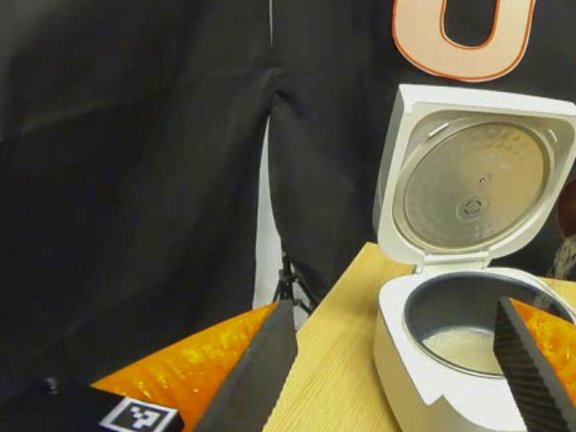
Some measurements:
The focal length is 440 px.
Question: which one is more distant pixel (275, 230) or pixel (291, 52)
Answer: pixel (275, 230)

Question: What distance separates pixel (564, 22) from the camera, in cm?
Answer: 56.4 cm

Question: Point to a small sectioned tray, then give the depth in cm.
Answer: no small sectioned tray in this image

